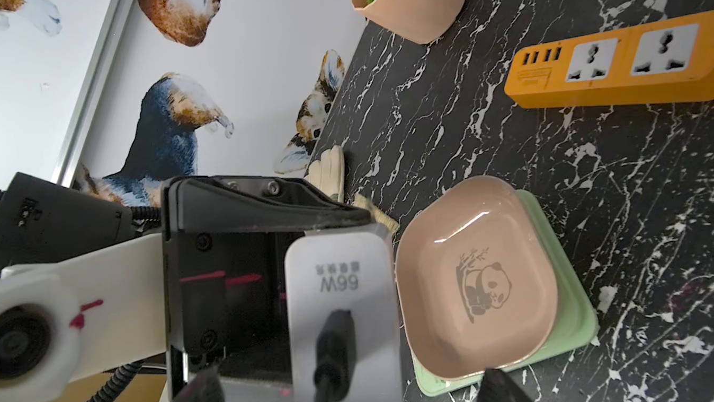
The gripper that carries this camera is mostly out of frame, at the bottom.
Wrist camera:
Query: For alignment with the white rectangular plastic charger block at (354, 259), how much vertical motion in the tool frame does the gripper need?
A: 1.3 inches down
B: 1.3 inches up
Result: B
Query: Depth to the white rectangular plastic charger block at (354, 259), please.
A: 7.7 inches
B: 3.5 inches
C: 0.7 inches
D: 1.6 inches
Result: B
